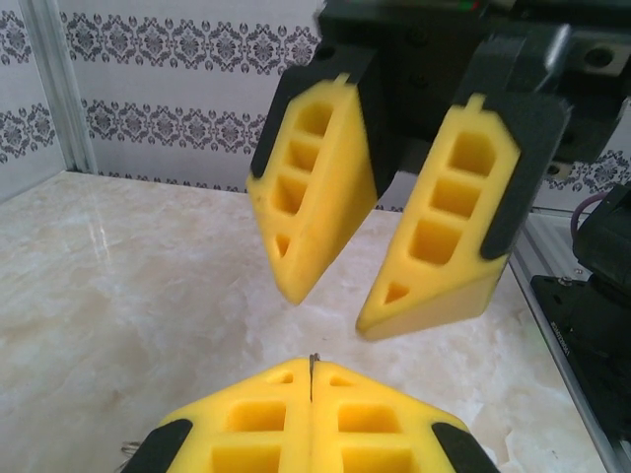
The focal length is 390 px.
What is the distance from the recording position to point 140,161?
0.718 meters

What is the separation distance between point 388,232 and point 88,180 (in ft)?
1.622

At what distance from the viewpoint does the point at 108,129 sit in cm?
69.9

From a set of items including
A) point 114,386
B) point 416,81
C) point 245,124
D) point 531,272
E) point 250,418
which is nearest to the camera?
point 250,418

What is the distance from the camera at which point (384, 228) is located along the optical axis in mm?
547

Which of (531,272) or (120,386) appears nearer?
(120,386)

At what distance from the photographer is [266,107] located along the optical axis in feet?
2.060

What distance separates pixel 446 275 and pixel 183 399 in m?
0.270

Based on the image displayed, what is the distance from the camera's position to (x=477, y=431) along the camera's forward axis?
0.287m

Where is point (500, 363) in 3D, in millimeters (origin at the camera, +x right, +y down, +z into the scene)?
(171, 110, 344)

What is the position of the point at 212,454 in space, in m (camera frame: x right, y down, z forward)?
(-0.015, 0.033, 0.059)

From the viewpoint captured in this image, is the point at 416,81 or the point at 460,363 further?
the point at 460,363

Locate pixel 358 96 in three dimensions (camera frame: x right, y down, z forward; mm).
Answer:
(14, -42, 112)

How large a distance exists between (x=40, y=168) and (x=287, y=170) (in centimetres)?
71.4

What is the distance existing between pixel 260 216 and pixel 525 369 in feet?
1.080

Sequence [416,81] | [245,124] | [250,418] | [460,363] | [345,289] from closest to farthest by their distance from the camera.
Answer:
[250,418] < [416,81] < [460,363] < [345,289] < [245,124]

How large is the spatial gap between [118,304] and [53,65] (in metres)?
0.492

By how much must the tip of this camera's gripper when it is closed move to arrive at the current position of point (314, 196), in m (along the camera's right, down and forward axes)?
(0.001, -0.046, 0.015)

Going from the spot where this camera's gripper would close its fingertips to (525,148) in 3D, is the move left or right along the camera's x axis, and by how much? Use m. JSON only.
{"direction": "right", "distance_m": 0.048}

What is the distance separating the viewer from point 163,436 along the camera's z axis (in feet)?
0.197

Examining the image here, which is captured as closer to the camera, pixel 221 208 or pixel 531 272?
pixel 531 272

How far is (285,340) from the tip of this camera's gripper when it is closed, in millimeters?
270

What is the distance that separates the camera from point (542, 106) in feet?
0.285

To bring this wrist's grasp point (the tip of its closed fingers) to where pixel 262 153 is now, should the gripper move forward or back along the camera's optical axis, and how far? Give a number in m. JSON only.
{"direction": "forward", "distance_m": 0.023}

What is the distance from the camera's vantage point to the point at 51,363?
0.320m

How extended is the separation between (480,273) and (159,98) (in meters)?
0.683

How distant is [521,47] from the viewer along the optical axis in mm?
93
